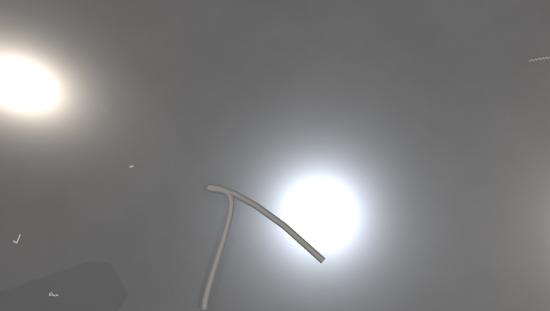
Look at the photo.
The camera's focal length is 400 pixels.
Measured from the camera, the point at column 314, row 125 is 19.8 centimetres away.
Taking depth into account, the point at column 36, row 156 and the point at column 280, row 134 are 13.4 centimetres apart.
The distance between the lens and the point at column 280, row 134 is 20.0 centimetres.
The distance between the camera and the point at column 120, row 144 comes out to 21.1 centimetres.
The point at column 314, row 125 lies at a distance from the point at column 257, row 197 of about 4.6 centimetres.
